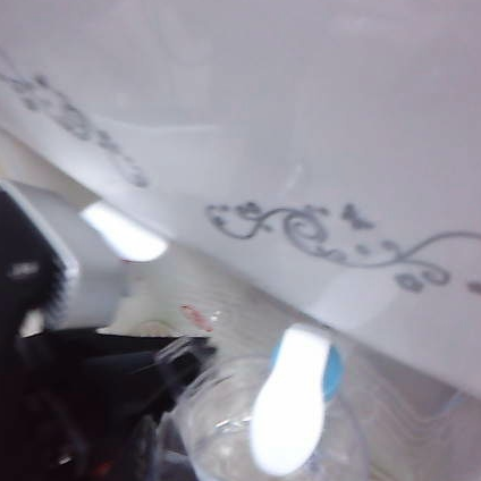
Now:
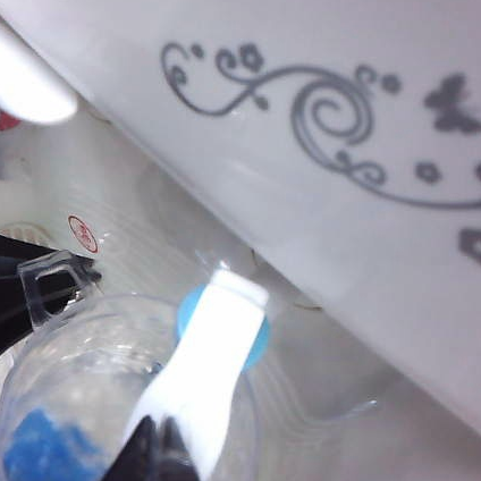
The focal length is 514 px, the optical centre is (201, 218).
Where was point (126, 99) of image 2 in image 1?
[195, 236]
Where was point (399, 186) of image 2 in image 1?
[354, 259]
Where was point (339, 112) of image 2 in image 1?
[307, 227]
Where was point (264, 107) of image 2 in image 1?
[270, 230]
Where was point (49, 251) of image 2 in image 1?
[172, 339]
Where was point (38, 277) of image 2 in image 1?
[169, 361]
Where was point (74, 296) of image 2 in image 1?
[198, 369]
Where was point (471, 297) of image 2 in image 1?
[422, 312]
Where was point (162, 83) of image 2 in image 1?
[212, 226]
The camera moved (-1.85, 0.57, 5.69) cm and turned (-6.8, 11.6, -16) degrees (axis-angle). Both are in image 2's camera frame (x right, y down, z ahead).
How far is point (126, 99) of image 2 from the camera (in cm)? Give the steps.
Same point in image 1: (195, 236)
Lens distortion: small
With the camera's turn undone = (195, 236) rotated by (6.8, -11.6, 16) degrees = (94, 158)
Parallax in y = 158 - 99 = 59 px
Pixels from centre = 158 - 218 = -60 px
Depth = (focal length * move down - pixels from centre * move ahead) / parallax = (514 * 0.57 - (-60) * 5.69) / 59 = (292.98 - (-341.4)) / 59 = 634.38 / 59 = 10.8 cm
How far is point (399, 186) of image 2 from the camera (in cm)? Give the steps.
Same point in image 1: (354, 259)
Lens distortion: small
With the camera's turn undone = (354, 259) rotated by (6.8, -11.6, 16) degrees = (238, 223)
Parallax in x = 238 - 399 = -161 px
Pixels from centre = 238 - 201 = 37 px
Depth = (focal length * move right - pixels from centre * move ahead) / parallax = (514 * (-1.85) - 37 * 5.69) / (-161) = (-950.9 - 210.53) / (-161) = -1161.43 / (-161) = 7.2 cm
